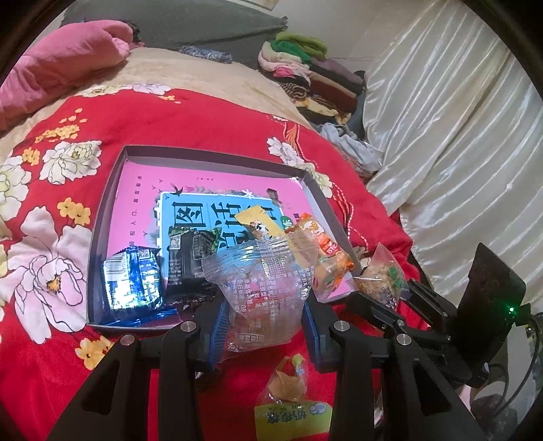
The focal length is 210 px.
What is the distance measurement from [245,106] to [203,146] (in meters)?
0.357

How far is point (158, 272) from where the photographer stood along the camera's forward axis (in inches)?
6.15

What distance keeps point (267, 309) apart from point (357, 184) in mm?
484

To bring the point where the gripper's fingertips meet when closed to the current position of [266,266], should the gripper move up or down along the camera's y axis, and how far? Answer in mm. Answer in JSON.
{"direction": "up", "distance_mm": 20}

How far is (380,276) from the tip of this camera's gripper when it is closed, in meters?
0.098

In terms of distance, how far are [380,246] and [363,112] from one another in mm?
1827

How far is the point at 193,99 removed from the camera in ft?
1.445

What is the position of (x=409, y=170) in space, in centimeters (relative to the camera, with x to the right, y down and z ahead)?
(100.2, -43.6, 118.9)

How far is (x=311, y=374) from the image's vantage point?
0.179m

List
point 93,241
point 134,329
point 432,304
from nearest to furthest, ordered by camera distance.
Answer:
point 134,329 → point 93,241 → point 432,304

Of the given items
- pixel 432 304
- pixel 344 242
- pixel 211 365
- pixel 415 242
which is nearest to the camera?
pixel 211 365

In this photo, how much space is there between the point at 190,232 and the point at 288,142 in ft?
1.369

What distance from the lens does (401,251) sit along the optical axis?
40.0 cm

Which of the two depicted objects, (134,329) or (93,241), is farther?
(93,241)

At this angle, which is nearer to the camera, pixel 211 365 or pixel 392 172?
pixel 211 365

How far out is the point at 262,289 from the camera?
85 mm

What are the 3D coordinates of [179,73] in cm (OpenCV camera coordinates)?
(-35.5, -64.5, 61.0)

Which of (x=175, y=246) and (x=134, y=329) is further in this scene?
(x=175, y=246)

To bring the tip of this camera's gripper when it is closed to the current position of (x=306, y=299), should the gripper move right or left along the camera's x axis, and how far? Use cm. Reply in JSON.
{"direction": "right", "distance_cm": 1.9}

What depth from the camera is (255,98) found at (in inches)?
27.35

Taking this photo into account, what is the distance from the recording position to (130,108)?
0.303 m

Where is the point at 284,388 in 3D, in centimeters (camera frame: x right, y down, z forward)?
(1.6, 14.0, 15.0)

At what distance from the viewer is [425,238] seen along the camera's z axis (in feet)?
3.943

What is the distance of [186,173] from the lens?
268 millimetres

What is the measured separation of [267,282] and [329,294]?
17.2 centimetres

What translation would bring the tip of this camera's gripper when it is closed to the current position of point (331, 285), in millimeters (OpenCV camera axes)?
(74, 27, 100)

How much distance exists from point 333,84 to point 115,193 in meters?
1.839
